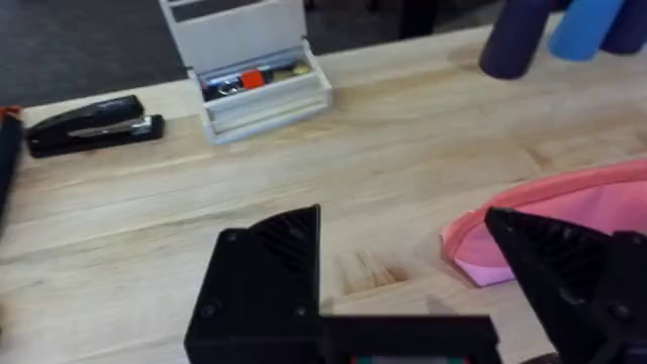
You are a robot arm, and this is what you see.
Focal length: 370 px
Q: When you look at this picture and think about how far things are from the camera, which would you say is nearer, pixel column 136, row 210 or pixel column 130, row 312?
A: pixel column 130, row 312
Q: I'm wondering how far pixel column 374, row 287 is from pixel column 281, row 40.
A: 0.382m
Q: Which is closer to where the photo was taken from, pixel column 559, row 215 or pixel column 594, row 16?
A: pixel column 559, row 215
Q: Tell me how far into the scene pixel column 374, row 287 sits, measured from the camera.
A: 0.399m
Q: I want to know how far pixel column 409, row 102 is from the camera.
A: 0.551m
Q: What is the distance between the camera and pixel column 281, row 40?
A: 0.554m
